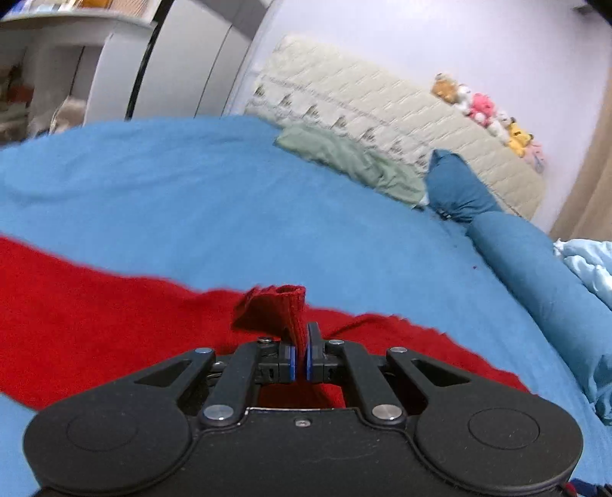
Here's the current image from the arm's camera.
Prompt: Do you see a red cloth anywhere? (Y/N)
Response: Y

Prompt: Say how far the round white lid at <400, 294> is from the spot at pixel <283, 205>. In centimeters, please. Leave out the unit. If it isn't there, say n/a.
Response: n/a

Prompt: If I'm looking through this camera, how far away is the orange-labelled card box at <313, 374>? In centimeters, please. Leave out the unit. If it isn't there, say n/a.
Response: n/a

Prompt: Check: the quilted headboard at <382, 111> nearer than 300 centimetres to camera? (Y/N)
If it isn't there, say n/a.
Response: Y

